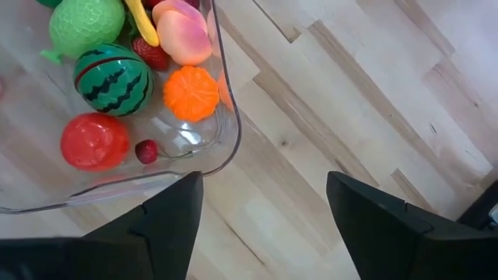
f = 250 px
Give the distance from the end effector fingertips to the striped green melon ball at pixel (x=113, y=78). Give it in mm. 159 mm
